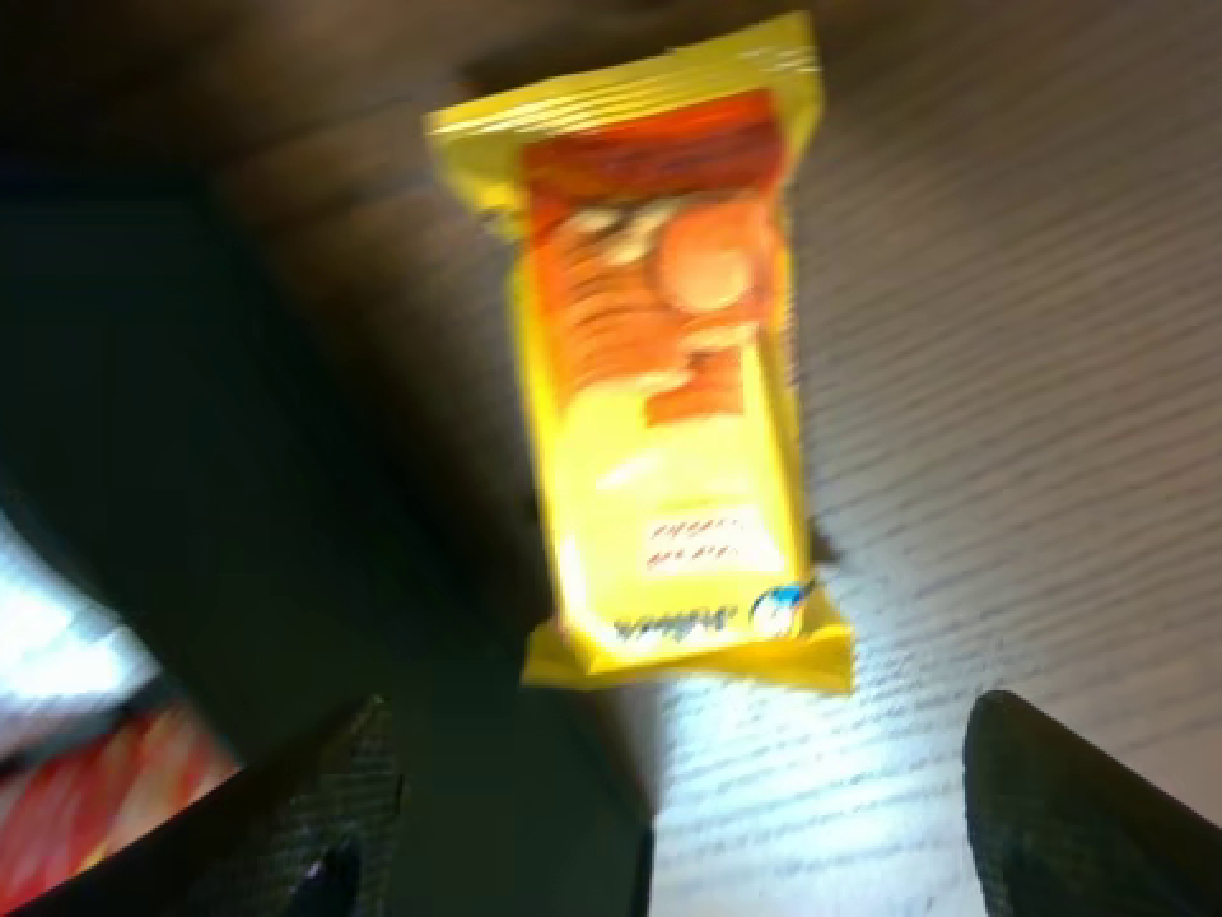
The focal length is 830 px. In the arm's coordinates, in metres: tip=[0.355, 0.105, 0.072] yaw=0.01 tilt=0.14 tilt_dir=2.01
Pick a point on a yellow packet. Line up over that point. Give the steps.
Yellow packet: pixel (622, 164)
Where the gripper would land: (689, 558)
Offset right in the image ≈ -0.012 m
Offset up in the image ≈ 0.066 m
Image right, in the arm's axes = (cos(yaw), sin(yaw)) = (cos(0.01), sin(0.01)) = (1.000, 0.010)
Image up, in the arm's axes = (-sin(yaw), cos(yaw)) = (-0.010, 1.000)
Move = offset right * image right + offset up * image up = -0.012 * (1.000, 0.010) + 0.066 * (-0.010, 1.000) = (-0.013, 0.066) m
Goal = tip + move = (0.355, 0.105) + (-0.013, 0.066) = (0.342, 0.171) m
Length of the move = sqrt((-0.013)^2 + 0.066^2) = 0.067 m
Already lined up (within 0.02 m)? 0.067 >= 0.02, so no
